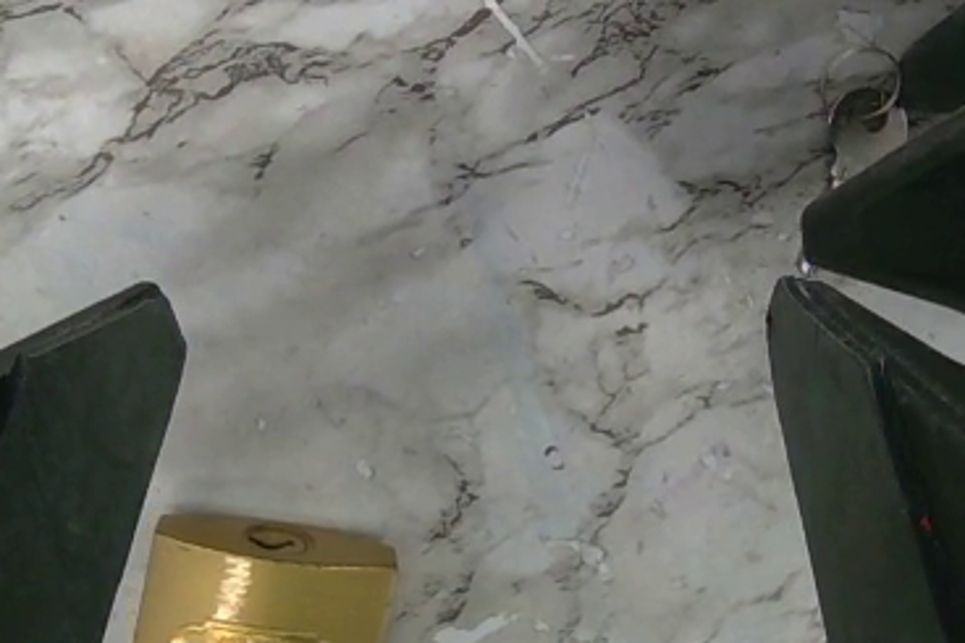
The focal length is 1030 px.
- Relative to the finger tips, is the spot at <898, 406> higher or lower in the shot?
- lower
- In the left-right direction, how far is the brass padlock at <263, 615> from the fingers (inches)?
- 1.7 inches to the left
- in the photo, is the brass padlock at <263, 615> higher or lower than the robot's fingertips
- lower
